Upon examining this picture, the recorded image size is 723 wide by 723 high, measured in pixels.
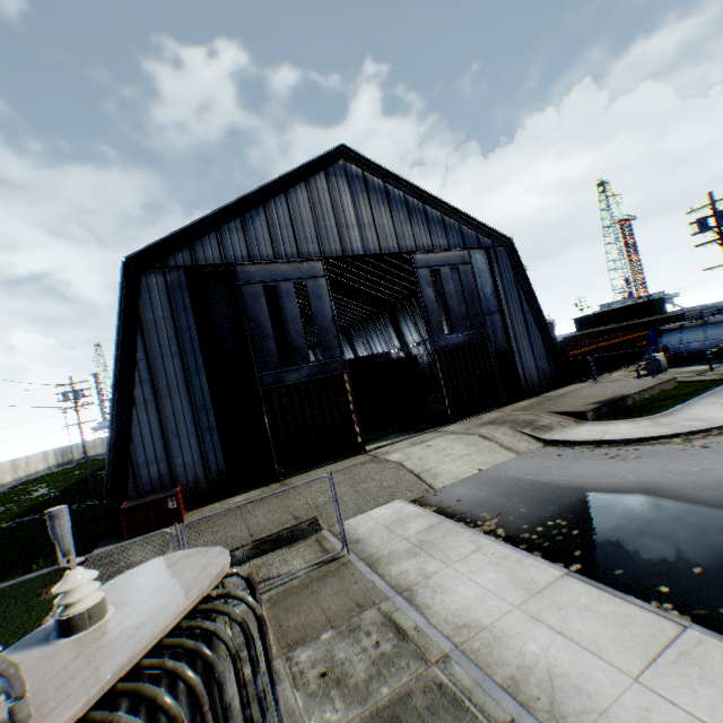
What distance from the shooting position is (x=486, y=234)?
24.7m

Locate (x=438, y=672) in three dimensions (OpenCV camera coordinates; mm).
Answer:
(1138, 4577, 5316)

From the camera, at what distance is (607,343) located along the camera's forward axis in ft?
102

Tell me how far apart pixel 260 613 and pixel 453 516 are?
856 centimetres

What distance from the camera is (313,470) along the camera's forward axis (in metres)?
17.4

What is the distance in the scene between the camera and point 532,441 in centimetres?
1616

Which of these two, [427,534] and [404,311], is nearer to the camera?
[427,534]

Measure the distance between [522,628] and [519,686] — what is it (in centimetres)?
106

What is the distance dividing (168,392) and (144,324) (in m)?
3.10

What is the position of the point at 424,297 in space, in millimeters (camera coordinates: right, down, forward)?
(3756, -3824, 21656)

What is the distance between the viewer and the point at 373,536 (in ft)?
33.5

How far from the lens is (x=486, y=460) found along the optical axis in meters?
14.9

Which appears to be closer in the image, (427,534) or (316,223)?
(427,534)

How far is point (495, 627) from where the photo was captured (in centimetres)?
592

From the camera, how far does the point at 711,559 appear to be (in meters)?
6.64

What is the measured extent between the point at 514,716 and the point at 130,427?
15.4 meters

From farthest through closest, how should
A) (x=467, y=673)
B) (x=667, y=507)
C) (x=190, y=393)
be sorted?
(x=190, y=393)
(x=667, y=507)
(x=467, y=673)

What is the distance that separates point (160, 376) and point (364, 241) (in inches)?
497

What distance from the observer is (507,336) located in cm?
2409

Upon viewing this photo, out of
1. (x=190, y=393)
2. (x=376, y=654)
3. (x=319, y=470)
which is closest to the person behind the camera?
(x=376, y=654)

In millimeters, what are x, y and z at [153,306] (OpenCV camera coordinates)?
(-9103, -2393, 15789)

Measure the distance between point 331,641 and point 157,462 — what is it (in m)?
11.8

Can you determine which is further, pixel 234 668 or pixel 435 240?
pixel 435 240
